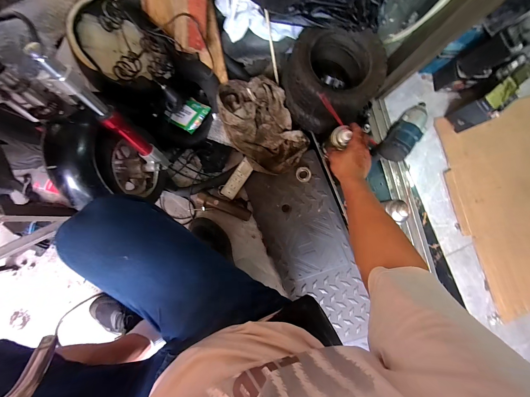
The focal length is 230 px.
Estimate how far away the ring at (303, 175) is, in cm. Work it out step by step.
Edge pixels: (295, 174), (312, 174)
Physical size ≈ 5.3 cm
Apparent size = 312 − 295 = 17 px
Depth = focal length × physical size / apparent size = 230 × 5.3 / 17 = 71.7 cm
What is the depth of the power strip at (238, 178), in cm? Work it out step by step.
Edge pixels: (249, 162), (225, 197)
Physical size ≈ 13.8 cm
Apparent size = √((249 − 225)² + (197 − 162)²) = 42 px
Depth = focal length × physical size / apparent size = 230 × 13.8 / 42 = 75.6 cm
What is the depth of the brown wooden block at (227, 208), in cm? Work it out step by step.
Edge pixels: (196, 196), (251, 216)
Physical size ≈ 18.8 cm
Apparent size = √((251 − 196)² + (216 − 196)²) = 59 px
Depth = focal length × physical size / apparent size = 230 × 18.8 / 59 = 73.3 cm
